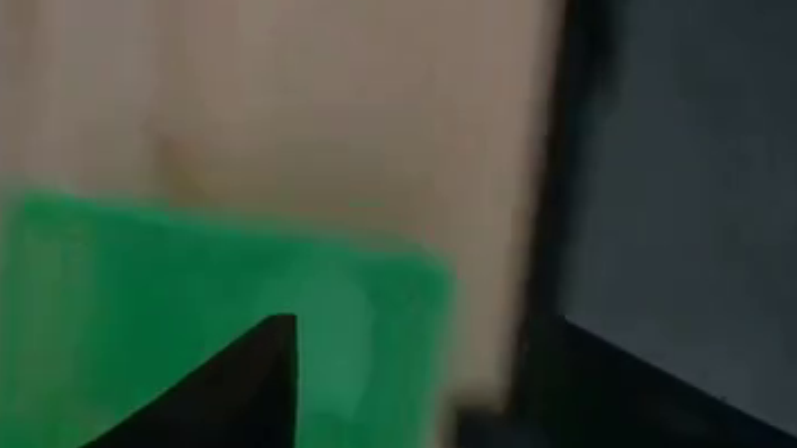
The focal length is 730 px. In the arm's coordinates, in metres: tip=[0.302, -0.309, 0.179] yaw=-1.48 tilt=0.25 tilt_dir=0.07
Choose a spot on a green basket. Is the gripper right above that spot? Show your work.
Green basket: at (136, 284)
Spot straight below the gripper: (380, 224)
Error right in the picture ≈ -0.100 m
Error up in the picture ≈ -0.024 m
Picture right, in the arm's axes = (cos(yaw), sin(yaw)) = (cos(-1.48), sin(-1.48)) = (0.091, -0.996)
Picture up, in the arm's axes = (-sin(yaw), cos(yaw)) = (0.996, 0.091)
Move = error right * picture right + error up * picture up = -0.100 * (0.091, -0.996) + (-0.024) * (0.996, 0.091) = (-0.033, 0.097) m
Goal = tip + move = (0.302, -0.309) + (-0.033, 0.097) = (0.269, -0.212) m
Distance to move = sqrt((-0.033)^2 + 0.097^2) = 0.102 m
Lined up (within 0.02 m)? 0.102 >= 0.02, so no
